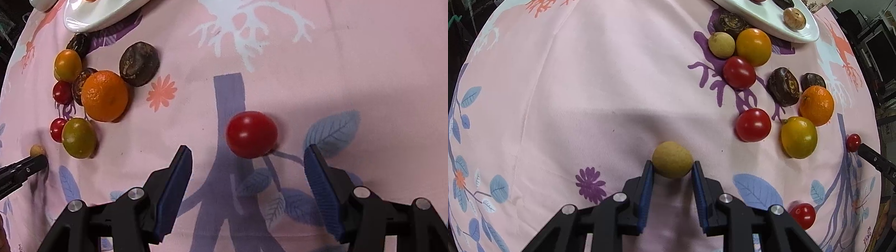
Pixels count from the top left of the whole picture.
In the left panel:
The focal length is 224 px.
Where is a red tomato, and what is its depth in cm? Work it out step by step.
Location: (251, 134)
Edge pixels: (224, 136), (278, 133)
Size in the image = sqrt((278 - 224)^2 + (136 - 133)^2) = 54 px
Actual size: about 3.4 cm
Distance from the camera = focal length * actual size / size in the image = 224 * 3.4 / 54 = 14.1 cm
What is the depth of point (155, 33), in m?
0.215
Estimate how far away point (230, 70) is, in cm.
17.9
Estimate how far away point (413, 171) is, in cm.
11.7
